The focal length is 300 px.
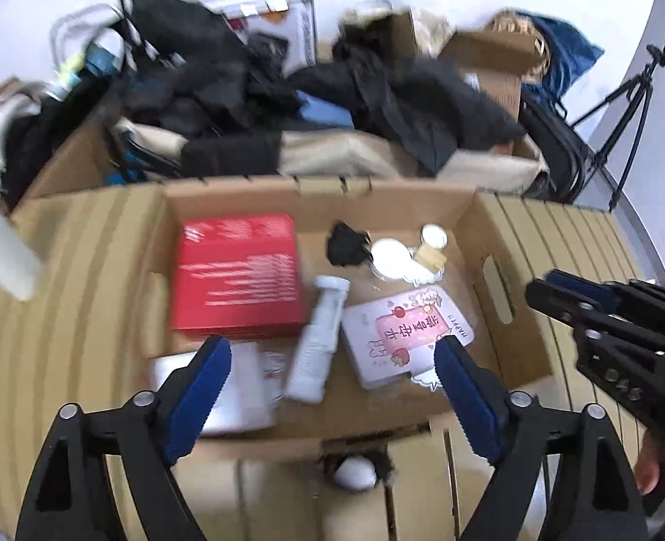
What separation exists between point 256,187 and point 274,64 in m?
0.538

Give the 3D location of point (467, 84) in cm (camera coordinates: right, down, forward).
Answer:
(17.4, -23.5, 29.8)

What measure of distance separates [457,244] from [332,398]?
0.217 meters

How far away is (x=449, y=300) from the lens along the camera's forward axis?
262 mm

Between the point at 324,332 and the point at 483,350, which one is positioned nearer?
the point at 324,332

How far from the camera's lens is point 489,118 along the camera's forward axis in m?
0.316

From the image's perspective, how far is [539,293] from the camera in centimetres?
14.9

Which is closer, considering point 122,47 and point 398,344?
point 398,344

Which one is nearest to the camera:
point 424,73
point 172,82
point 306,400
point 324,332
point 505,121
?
point 306,400

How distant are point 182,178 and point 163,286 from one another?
260 millimetres

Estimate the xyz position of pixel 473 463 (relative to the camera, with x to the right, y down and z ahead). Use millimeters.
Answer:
(127, 176, 206)

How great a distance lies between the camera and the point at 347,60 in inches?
20.30

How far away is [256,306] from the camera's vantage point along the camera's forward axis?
0.222m

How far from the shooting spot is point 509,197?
0.394 metres

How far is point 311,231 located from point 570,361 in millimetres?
347

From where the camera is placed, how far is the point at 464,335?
0.782ft

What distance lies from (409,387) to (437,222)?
0.177 meters

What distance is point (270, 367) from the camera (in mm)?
232

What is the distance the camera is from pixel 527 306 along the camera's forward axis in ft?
0.719

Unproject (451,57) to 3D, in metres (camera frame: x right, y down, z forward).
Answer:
(0.202, -0.355, 0.377)

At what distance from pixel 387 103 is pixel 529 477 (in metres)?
0.393

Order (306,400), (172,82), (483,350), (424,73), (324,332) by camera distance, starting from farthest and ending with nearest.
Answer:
(172,82) > (424,73) > (483,350) > (324,332) > (306,400)

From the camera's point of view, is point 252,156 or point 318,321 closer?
point 318,321
